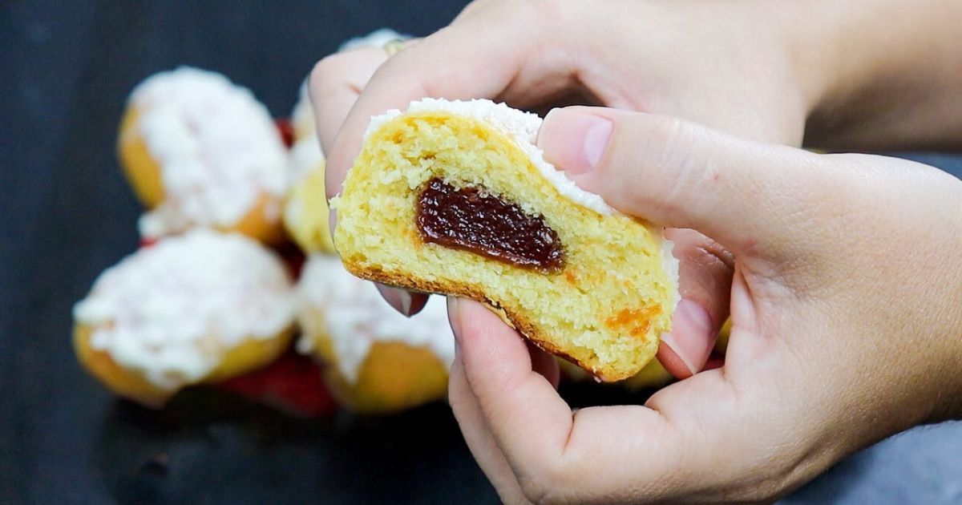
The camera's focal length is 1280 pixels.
Of the blurred pastry in background at 184,316 and the bitten pastry at 506,235, the one sitting further away is the blurred pastry in background.
Of the point at 250,388 and the point at 680,83, the one sitting further away is the point at 250,388.
The point at 183,301 sits 0.347 m from the camera.
Seen from the camera, the point at 20,414 lies at a depth of 0.355 m.
